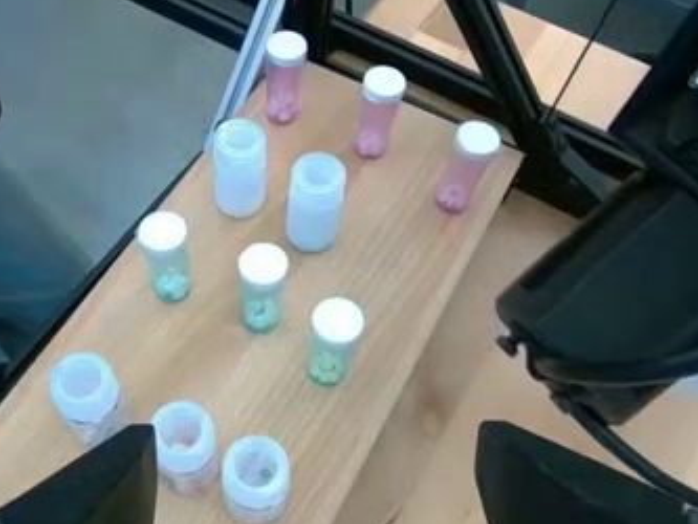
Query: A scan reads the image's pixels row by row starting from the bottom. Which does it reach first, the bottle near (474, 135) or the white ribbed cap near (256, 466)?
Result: The white ribbed cap
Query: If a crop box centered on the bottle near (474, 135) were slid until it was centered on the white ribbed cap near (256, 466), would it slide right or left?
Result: Left
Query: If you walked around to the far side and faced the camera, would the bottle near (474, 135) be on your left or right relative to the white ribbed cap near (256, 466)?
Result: Left
